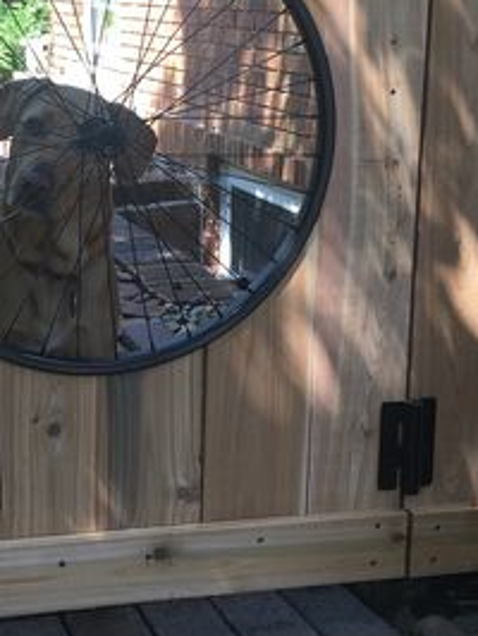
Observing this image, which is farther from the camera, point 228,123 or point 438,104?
point 228,123

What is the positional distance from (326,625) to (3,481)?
717 millimetres

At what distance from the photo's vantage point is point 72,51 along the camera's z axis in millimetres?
2758

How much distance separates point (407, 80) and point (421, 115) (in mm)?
80

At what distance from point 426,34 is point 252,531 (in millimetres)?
1050

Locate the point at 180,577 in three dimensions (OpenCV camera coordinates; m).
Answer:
(-0.12, 0.51, 2.70)

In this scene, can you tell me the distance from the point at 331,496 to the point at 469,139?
2.55 ft

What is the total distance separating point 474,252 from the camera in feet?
9.07

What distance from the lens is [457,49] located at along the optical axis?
2.64 meters

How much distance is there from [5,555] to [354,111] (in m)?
1.09

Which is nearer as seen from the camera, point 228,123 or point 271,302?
point 271,302

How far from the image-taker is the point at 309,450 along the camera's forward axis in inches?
108

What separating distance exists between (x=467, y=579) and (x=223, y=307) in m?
0.81

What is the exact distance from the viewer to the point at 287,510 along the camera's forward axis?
2751 mm

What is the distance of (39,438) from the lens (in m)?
2.53

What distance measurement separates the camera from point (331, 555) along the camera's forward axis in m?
2.80

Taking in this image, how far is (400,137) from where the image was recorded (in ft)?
8.65

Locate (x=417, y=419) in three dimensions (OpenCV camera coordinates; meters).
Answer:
(0.36, 0.20, 2.79)

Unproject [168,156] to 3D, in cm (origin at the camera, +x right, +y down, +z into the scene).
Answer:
(-15, -34, 281)

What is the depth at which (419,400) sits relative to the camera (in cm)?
278
